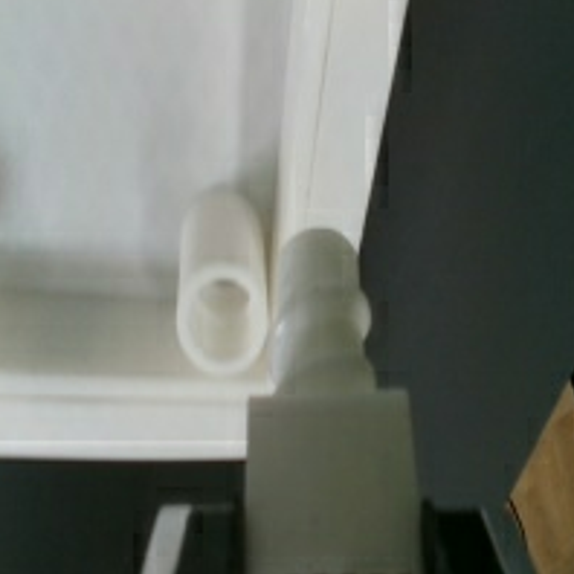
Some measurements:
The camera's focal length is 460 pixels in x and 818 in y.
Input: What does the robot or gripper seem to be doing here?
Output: It seems to be moving a pale post at the corner of a white frame, perhaps to assemble something.
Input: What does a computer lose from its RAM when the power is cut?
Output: Whatever was stored in it.
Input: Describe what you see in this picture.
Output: A pale post with a square base and a rounded, ridged end is in front of the camera, over the corner of a white tray-like frame with a hollow white cylinder inside it, on a dark surface.
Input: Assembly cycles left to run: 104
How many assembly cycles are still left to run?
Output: There are 104 assembly cycles left to run.
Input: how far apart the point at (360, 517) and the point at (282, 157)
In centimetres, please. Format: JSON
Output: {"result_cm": 9.4}
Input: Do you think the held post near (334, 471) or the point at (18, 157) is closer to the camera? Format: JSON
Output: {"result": "held post near (334, 471)"}
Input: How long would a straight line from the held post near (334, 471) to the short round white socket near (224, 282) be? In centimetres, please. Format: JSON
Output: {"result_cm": 9.8}
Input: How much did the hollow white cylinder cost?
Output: Can't tell from the photo.
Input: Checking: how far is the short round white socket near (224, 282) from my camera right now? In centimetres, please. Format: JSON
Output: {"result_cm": 17.2}
